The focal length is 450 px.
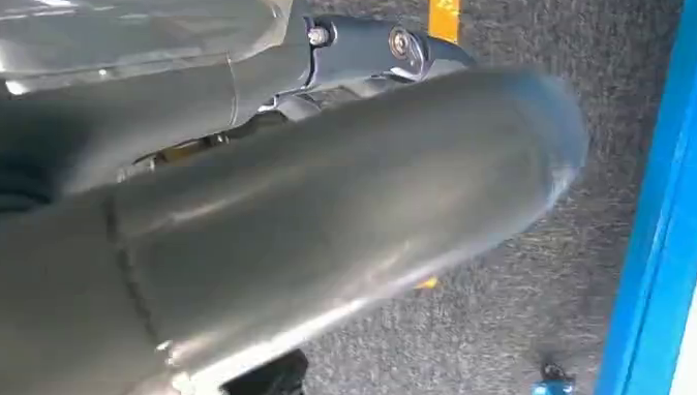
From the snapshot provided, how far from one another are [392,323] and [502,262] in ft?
0.650

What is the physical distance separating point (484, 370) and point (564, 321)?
159 mm

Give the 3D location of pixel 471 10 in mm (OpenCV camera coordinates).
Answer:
(152, -231, 548)

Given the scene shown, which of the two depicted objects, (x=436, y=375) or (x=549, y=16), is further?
(x=436, y=375)

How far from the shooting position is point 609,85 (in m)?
0.582

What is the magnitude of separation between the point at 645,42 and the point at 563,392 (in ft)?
1.910

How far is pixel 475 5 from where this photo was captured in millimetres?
545

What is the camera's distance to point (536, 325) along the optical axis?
72.3 centimetres

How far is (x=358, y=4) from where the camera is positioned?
0.545 meters

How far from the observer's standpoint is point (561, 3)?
545 millimetres

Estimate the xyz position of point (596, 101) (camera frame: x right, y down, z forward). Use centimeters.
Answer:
(33.8, -13.1, 59.0)

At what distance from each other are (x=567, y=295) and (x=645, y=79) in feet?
1.133

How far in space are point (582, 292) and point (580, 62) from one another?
36.4 centimetres

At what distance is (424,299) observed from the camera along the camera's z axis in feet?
2.296

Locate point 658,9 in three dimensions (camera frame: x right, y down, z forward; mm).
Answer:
(397, -241, 548)

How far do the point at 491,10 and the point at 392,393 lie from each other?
62.1 centimetres

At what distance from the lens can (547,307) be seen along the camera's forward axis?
711 millimetres

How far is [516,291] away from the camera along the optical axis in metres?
0.698

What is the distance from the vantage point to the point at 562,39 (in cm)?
56.0
